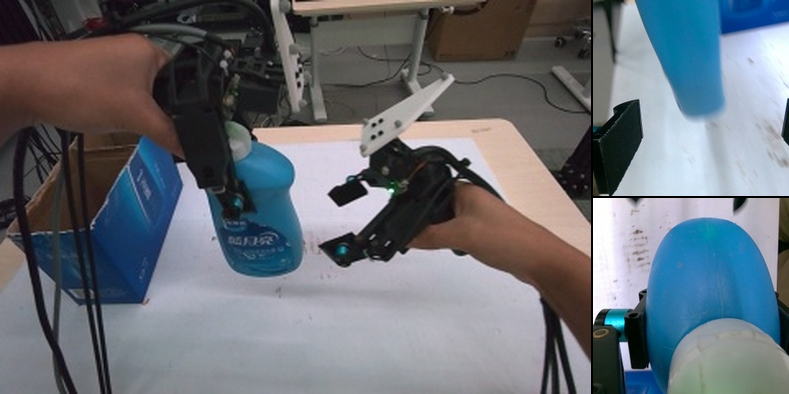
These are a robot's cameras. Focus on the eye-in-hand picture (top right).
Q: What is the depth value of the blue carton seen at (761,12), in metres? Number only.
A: 0.337
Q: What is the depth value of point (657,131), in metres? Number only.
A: 0.266
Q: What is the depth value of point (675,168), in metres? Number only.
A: 0.232
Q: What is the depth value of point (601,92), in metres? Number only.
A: 1.262
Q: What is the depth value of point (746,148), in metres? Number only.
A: 0.235
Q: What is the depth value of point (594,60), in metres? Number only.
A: 1.484
